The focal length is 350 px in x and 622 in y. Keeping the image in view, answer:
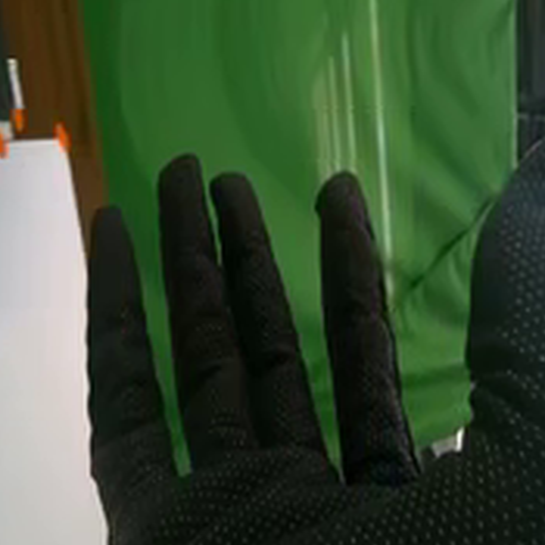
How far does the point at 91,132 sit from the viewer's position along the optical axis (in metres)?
0.439

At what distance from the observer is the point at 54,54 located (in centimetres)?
37.9

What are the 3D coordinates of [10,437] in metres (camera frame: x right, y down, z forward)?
(-0.207, 0.073, 0.279)

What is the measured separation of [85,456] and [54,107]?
210mm

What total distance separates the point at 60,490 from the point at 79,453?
0.032 meters

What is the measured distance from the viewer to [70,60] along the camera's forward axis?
1.330 ft

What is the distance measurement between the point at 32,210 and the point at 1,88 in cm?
6.3

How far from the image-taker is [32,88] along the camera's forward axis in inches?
13.38

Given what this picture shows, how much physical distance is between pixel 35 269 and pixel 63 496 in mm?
122

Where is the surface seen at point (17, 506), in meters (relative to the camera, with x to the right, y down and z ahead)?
(-0.201, 0.104, 0.279)

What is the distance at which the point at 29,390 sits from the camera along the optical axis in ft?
0.992

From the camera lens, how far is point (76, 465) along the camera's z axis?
35.0cm

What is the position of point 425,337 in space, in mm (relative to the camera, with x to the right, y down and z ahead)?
(722, 174, 1664)

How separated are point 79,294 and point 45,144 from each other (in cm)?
9.3

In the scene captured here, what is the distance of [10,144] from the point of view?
0.307 meters

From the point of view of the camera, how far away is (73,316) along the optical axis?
369mm

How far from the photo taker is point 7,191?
11.73 inches
